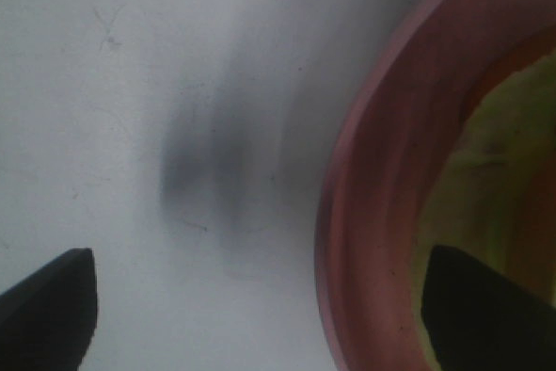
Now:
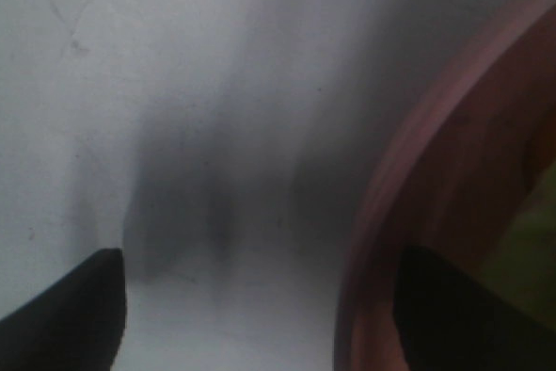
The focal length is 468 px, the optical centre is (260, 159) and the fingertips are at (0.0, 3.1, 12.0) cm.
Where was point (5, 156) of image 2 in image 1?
[56, 130]
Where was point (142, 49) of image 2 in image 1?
[162, 42]
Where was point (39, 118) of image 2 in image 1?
[82, 98]
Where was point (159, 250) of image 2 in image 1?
[177, 204]
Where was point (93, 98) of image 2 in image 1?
[125, 81]
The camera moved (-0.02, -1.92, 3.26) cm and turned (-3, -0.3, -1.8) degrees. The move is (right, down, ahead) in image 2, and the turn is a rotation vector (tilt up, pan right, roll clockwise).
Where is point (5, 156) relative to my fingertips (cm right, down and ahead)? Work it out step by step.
Match in image 1: (56, 130)
Lens distortion: small
Without the rotation = (56, 130) rotated by (3, 0.3, 1.8) degrees = (59, 99)
Disparity in y = 99 - 156 = -57 px
Pixels from centre = 99 - 159 = -60 px
Depth = (focal length * move down - pixels from centre * move ahead) / disparity = (468 * (-1.92) - (-60) * 3.26) / (-57) = (-898.56 - (-195.6)) / (-57) = -702.96 / (-57) = 12.3 cm
Right of the camera = (x - centre x) * depth / focal length = (5 - 260) * 12.3 / 468 = -6.7 cm
Down from the camera = (y - centre y) * depth / focal length = (156 - 159) * 12.3 / 468 = -0.1 cm
From the fingertips = (right, down, depth) - fingertips = (-6.7, -0.1, 12.3) - (0.0, 3.1, 12.0) = (-6.7, -3.2, 0.3) cm
Is that point where the fingertips would close? no
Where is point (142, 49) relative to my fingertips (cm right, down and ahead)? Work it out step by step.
Match in image 1: (162, 42)
Lens distortion: small
Without the rotation = (162, 42) rotated by (3, 0.3, 1.8) degrees = (167, 13)
Disparity in y = 13 - 49 = -36 px
Pixels from centre = 13 - 159 = -146 px
Depth = (focal length * move down - pixels from centre * move ahead) / disparity = (468 * (-1.92) - (-146) * 3.26) / (-36) = (-898.56 - (-475.96)) / (-36) = -422.6 / (-36) = 11.7 cm
Right of the camera = (x - centre x) * depth / focal length = (142 - 260) * 11.7 / 468 = -2.9 cm
Down from the camera = (y - centre y) * depth / focal length = (49 - 159) * 11.7 / 468 = -2.8 cm
From the fingertips = (right, down, depth) - fingertips = (-2.9, -2.8, 11.7) - (0.0, 3.1, 12.0) = (-2.9, -5.9, -0.3) cm
Is that point where the fingertips would close? no
